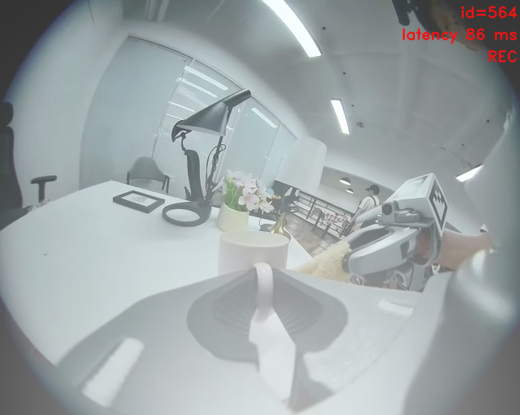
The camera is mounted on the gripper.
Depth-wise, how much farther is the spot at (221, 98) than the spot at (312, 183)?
1133 mm more distance.
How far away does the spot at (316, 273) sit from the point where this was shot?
116 mm from the camera.
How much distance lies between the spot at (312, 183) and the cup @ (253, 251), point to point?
They're about 323 mm apart.
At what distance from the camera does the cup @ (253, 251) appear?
Its depth is about 114 mm.
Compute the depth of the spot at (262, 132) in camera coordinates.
The depth is 2260 mm.
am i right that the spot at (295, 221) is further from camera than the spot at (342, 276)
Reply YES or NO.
YES.
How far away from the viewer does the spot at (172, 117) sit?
Close to 1212 mm.
